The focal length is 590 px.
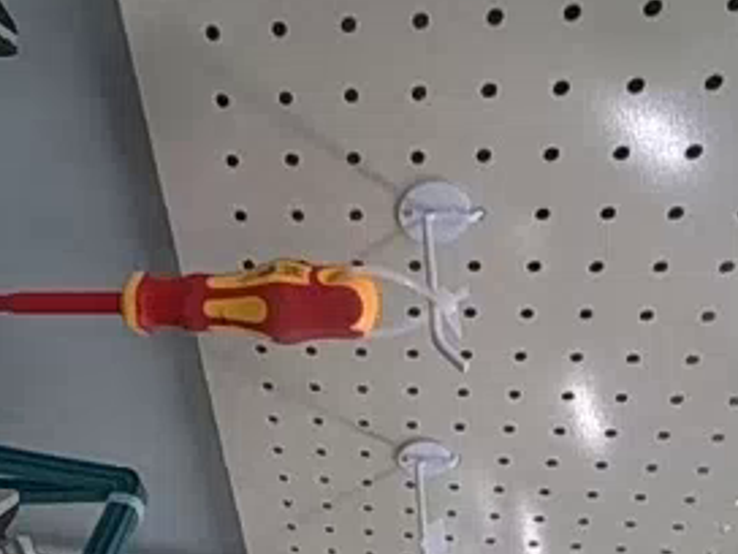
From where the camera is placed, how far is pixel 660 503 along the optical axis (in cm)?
39.4

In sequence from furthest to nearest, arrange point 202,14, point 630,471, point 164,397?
1. point 164,397
2. point 630,471
3. point 202,14

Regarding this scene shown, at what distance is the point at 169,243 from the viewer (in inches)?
13.34

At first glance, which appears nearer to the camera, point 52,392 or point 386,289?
point 386,289

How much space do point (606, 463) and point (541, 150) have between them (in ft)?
0.699

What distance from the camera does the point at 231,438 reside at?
384mm

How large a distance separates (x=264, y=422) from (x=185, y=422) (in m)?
0.086

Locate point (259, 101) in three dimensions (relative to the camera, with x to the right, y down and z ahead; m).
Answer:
(-0.049, -0.078, 0.258)

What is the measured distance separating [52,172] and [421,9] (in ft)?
0.720

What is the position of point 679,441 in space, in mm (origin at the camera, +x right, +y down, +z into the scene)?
(179, 96, 362)

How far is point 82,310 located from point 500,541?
0.337m

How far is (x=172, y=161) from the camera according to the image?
275 millimetres

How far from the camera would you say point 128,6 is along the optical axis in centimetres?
23.8

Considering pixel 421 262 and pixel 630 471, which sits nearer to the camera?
pixel 421 262

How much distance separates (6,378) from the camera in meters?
0.410

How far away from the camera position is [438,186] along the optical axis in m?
0.274

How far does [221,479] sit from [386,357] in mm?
211

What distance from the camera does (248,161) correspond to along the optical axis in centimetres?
27.4

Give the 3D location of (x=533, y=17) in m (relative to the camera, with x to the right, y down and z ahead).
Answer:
(0.063, -0.101, 0.235)

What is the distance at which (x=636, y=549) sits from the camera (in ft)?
1.393

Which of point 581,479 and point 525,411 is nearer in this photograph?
point 525,411

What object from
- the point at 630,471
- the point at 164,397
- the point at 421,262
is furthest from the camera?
the point at 164,397

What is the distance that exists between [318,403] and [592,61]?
0.767ft
